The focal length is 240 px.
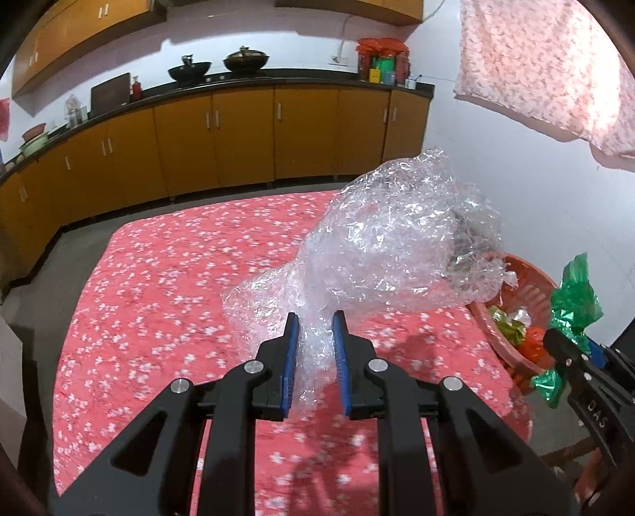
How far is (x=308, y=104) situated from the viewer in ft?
4.293

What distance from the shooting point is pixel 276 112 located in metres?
1.289

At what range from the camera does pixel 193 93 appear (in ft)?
3.439

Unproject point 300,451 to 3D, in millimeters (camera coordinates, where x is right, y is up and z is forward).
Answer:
(-14, -153, 148)

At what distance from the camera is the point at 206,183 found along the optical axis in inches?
56.90

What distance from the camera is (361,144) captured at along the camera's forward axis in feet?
5.176

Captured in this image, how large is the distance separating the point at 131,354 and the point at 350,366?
254 mm

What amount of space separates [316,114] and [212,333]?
4.935 ft

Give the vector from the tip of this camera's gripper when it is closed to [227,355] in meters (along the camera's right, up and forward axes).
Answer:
(-0.087, -0.061, 0.082)

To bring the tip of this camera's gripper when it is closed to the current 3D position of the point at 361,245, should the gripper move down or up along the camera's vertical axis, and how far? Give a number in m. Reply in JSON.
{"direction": "up", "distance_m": 0.040}

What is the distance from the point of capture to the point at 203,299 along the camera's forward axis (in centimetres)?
26.6

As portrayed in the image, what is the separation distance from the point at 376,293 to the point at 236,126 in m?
1.514

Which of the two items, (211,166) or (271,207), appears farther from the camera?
(211,166)

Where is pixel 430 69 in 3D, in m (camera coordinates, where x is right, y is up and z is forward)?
(0.866, 1.444, 1.309)

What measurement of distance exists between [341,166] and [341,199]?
5.499 ft

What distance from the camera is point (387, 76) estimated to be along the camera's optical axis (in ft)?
4.871

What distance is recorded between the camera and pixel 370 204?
10.8 centimetres

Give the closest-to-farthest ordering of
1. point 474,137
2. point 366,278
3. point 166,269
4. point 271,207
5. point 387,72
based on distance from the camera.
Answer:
point 366,278, point 166,269, point 271,207, point 474,137, point 387,72

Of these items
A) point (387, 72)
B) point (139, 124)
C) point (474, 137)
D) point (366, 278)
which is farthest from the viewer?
point (387, 72)

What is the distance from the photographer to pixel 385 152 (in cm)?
166.4

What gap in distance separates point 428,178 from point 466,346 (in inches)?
8.37

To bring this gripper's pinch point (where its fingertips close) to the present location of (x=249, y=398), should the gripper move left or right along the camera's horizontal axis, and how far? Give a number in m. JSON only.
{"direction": "left", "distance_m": 0.020}

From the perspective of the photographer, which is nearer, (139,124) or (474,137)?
(139,124)

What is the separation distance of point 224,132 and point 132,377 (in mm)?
1459

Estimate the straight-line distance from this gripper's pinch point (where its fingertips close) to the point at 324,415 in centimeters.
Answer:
10.7

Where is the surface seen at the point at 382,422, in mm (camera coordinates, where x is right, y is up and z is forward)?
(19, -48, 58)
